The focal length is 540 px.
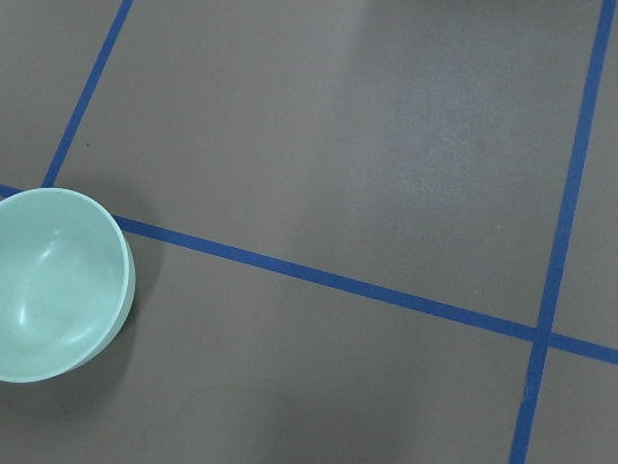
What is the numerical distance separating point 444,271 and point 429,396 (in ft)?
0.29

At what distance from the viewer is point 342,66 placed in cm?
45.6

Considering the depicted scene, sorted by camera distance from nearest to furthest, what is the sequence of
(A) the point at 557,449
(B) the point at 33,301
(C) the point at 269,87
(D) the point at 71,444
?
(A) the point at 557,449 → (D) the point at 71,444 → (B) the point at 33,301 → (C) the point at 269,87

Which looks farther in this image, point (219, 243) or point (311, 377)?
point (219, 243)

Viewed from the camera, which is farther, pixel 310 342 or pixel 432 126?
pixel 432 126

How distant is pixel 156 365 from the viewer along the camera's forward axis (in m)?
0.40

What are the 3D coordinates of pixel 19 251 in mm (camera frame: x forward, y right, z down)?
(413, -223, 15)

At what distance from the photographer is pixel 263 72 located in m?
0.46

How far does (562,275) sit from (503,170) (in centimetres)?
8.8

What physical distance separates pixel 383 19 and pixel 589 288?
269 millimetres

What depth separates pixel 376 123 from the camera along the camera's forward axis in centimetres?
43.9

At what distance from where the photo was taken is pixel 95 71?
1.574 feet

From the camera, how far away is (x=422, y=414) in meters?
0.38

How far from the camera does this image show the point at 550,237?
0.40 meters

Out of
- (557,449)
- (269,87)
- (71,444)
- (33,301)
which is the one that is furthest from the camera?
(269,87)

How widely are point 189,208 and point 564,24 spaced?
13.28 inches

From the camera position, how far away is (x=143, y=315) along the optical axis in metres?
0.41

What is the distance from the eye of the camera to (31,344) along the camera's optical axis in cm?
40.4

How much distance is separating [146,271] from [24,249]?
9.4 cm

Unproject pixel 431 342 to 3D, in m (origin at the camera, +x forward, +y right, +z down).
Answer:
(0.388, 0.087, 0.079)

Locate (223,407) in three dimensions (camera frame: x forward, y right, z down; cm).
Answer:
(38.9, -6.1, 12.6)

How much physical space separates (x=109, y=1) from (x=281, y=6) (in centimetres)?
16.1

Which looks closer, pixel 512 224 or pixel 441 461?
pixel 441 461
